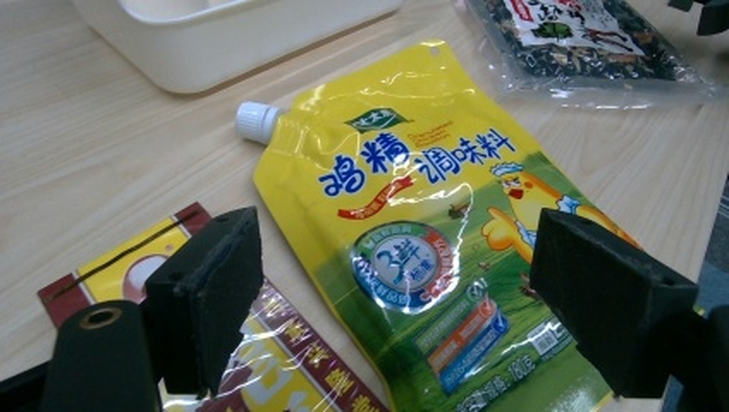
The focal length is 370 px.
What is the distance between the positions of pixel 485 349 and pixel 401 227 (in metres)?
0.058

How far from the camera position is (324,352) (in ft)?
0.392

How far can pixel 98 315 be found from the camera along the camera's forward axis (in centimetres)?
6.1

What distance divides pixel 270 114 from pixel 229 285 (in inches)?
5.37

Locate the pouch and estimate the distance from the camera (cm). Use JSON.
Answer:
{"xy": [413, 241], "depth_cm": 15.6}

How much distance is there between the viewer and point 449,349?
0.424ft

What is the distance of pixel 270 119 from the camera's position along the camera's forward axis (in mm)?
193

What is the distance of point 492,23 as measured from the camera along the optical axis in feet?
0.973

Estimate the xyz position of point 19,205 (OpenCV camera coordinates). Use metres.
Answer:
(-0.157, -0.001, 0.169)

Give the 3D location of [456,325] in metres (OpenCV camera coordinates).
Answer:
(0.033, 0.043, 0.134)

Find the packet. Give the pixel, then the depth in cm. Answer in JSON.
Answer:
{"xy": [284, 359], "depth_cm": 11.7}

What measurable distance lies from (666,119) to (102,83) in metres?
0.376

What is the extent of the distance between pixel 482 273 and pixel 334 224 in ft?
0.211

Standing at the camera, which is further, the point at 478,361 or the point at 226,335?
the point at 478,361

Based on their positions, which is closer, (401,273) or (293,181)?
(401,273)

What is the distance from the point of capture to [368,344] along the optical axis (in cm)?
13.6

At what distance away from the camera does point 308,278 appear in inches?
6.40

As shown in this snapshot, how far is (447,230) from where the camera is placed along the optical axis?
15.9 cm

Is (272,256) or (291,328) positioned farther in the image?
(272,256)
